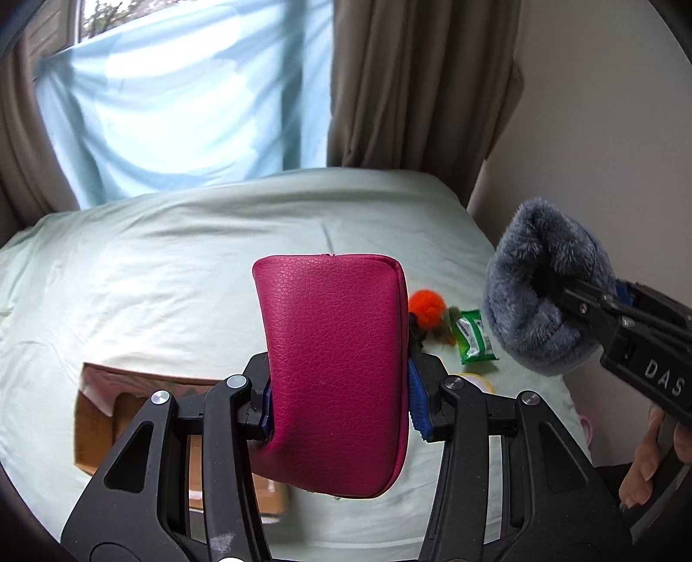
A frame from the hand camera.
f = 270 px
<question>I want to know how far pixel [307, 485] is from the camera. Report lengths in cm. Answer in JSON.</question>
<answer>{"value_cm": 7.1}</answer>
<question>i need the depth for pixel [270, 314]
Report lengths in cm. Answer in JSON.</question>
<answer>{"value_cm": 8.9}</answer>
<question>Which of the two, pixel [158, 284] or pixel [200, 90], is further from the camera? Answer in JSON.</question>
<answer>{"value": "pixel [200, 90]"}</answer>
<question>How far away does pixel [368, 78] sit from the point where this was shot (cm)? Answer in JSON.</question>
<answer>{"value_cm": 50.1}</answer>
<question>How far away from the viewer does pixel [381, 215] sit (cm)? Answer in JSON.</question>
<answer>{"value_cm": 56.7}</answer>
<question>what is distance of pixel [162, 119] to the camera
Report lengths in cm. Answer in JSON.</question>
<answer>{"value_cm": 58.4}</answer>
